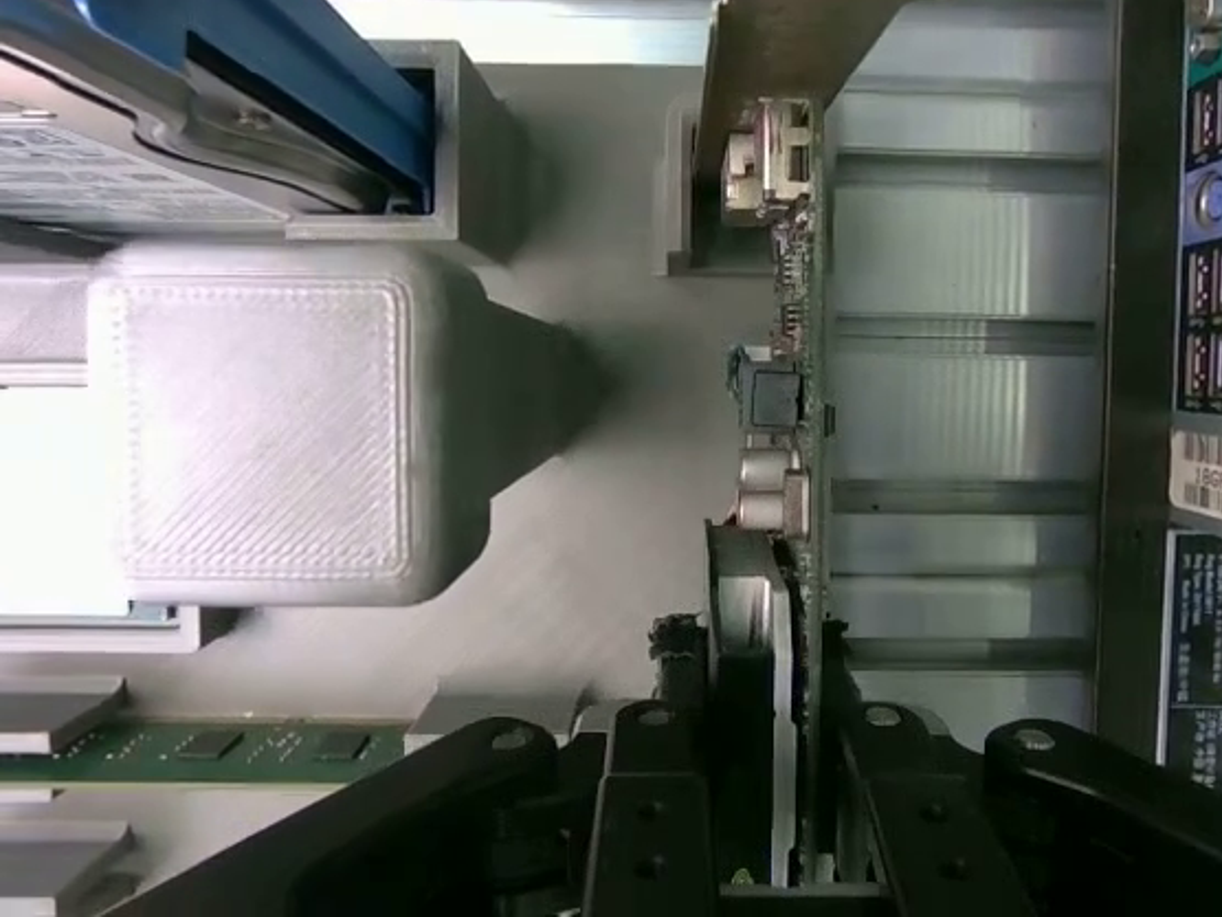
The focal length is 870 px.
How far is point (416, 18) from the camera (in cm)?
20.7
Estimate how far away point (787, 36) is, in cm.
10.8
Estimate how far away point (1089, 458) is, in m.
0.212
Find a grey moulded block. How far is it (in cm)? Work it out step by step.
Position in the image: (262, 432)
Endpoints: (346, 247), (346, 605)
Size in pixels = 605 - 247 = 358 px
Physical size: about 2.8 cm
Distance from the camera = focal length * physical size / size in pixels = 870 * 2.8 / 358 = 6.8 cm
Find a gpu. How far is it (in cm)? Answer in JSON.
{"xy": [794, 436], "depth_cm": 14.2}
